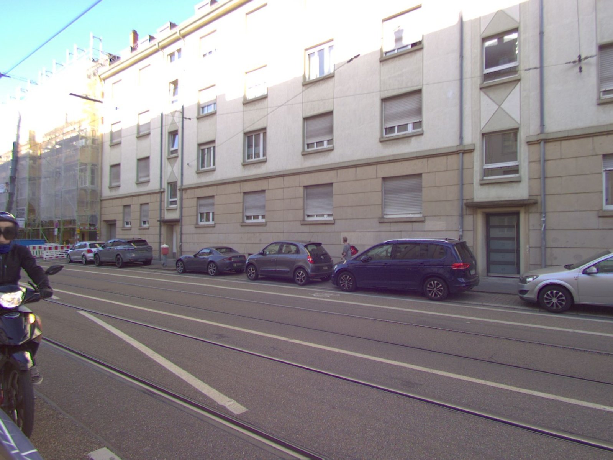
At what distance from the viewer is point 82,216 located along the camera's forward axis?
97.3 ft

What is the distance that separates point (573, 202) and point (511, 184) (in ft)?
5.99

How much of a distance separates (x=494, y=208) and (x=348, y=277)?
5.64 metres

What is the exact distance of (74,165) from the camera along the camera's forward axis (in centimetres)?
2998

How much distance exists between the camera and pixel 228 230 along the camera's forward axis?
70.0 ft

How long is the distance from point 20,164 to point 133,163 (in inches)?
733

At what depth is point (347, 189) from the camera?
16719mm

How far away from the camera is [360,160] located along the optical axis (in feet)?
53.2

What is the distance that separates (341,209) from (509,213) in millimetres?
6501

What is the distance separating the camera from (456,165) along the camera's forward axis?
1391 centimetres

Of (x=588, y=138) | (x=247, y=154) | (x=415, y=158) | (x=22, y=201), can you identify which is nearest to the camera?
(x=588, y=138)

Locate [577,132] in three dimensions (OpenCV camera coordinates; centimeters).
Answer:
(821, -287, 1171)

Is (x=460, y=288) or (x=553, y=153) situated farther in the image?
(x=553, y=153)

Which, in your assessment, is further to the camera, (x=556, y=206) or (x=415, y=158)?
(x=415, y=158)

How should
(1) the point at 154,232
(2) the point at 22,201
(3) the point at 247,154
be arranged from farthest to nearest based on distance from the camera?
(2) the point at 22,201, (1) the point at 154,232, (3) the point at 247,154

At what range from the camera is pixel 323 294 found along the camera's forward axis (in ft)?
36.6

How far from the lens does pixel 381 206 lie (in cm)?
1572

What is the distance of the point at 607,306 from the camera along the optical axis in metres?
8.83

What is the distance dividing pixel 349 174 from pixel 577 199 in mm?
8182

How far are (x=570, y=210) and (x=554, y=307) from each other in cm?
450

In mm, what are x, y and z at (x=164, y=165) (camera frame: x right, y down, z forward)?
(-9528, -4194, 25540)

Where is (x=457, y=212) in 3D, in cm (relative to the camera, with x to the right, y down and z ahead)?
(543, -63, 1387)

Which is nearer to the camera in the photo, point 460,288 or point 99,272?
point 460,288
